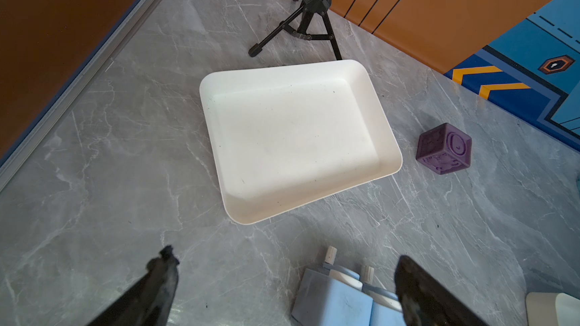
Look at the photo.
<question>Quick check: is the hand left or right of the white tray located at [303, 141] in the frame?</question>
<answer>left</answer>
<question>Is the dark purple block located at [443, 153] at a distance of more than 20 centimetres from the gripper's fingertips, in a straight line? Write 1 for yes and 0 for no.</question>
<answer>1</answer>
